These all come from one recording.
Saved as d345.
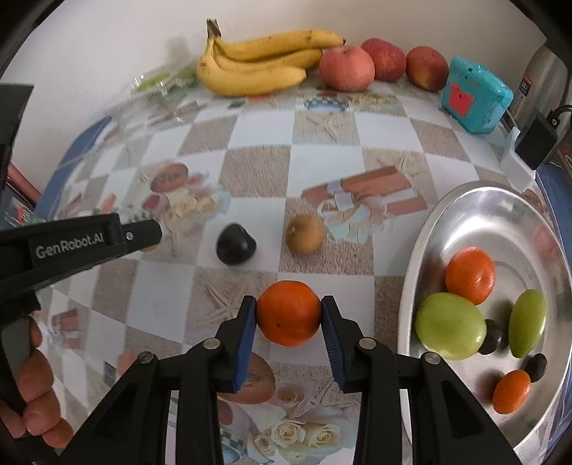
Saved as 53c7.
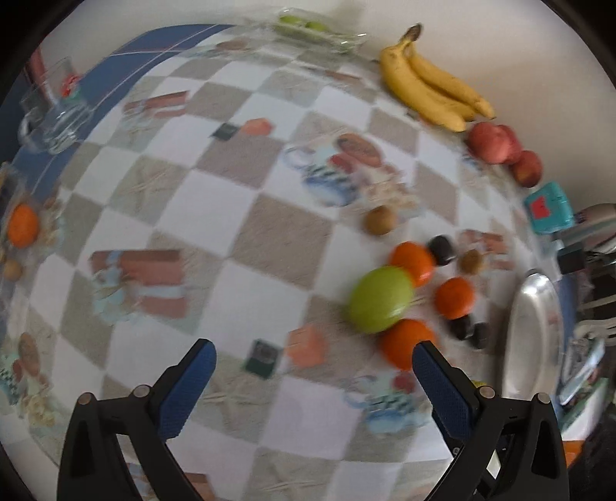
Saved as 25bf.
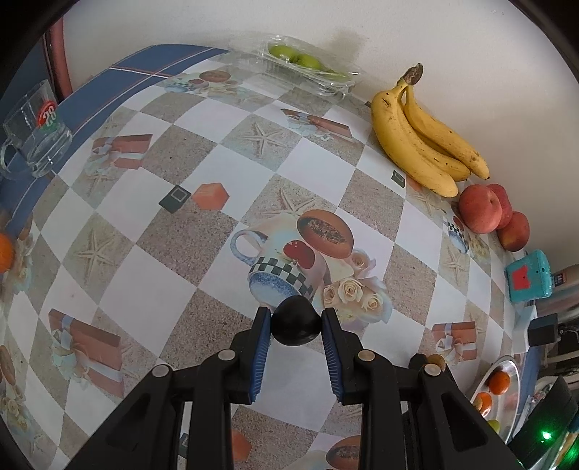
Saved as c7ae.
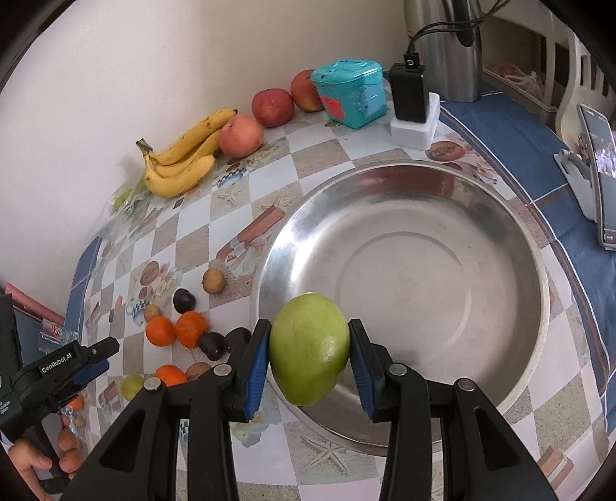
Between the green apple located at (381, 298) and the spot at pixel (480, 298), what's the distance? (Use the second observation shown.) My estimate is 6.1 in.
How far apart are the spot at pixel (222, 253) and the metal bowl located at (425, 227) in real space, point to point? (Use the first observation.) approx 5.2 in
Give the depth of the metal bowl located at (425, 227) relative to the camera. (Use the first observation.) Estimated at 4.6 in.
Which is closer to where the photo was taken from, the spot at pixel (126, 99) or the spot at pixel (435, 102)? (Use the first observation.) the spot at pixel (435, 102)
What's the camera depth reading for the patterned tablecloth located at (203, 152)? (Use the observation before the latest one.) 7.3 in or so.
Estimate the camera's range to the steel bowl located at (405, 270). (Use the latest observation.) It's about 7.2 in away.
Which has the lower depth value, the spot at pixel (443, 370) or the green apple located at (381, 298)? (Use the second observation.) It's the spot at pixel (443, 370).
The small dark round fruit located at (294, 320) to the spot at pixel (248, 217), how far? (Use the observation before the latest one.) Roughly 3.8 in in a straight line.
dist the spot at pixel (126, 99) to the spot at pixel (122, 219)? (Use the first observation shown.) Close to 13.2 in.
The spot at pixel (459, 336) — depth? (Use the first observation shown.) Estimated at 3.3 in.
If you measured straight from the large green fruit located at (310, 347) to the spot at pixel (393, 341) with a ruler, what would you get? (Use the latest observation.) Somewhere around 3.8 in.
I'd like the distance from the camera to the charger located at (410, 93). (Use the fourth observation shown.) That's 7.1 in.
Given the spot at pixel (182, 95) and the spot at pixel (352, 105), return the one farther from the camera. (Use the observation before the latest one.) The spot at pixel (352, 105), I'd say.
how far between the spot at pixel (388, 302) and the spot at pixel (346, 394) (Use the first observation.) Best guess: 2.6 in.
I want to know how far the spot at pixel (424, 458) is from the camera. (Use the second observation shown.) Looks like 6.1 in.
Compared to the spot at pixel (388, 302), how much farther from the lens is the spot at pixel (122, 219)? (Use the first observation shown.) About 2.6 in.
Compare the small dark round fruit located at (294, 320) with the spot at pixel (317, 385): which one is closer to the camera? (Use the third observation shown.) The closer one is the small dark round fruit located at (294, 320).
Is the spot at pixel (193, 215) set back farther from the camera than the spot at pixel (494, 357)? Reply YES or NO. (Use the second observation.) NO
